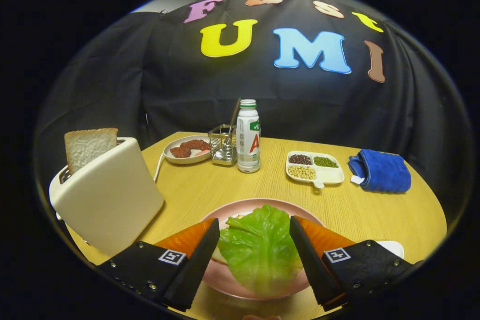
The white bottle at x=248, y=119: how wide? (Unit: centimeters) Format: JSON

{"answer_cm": 5.2}

